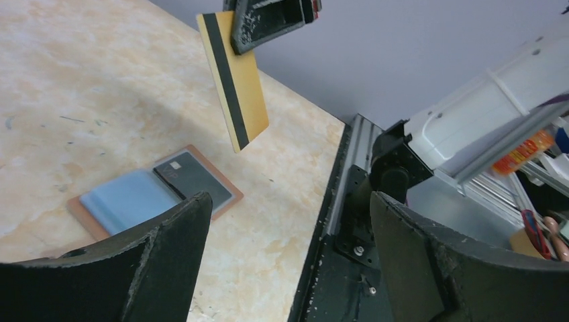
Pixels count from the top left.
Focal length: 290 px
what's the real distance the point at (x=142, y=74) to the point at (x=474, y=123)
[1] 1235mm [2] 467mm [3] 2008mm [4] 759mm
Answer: 2
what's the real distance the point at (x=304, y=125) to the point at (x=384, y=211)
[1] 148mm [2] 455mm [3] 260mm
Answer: 2
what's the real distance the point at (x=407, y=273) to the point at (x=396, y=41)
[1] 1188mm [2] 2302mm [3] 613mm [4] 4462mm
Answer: 3
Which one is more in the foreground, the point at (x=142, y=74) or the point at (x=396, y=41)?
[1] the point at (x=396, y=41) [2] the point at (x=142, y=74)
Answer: 2
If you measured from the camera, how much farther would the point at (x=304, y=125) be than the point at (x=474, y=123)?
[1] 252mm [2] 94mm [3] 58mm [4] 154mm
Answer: 1
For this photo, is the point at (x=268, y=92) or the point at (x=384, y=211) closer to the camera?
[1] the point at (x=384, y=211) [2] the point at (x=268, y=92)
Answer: 1
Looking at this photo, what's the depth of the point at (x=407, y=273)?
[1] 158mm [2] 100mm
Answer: 2
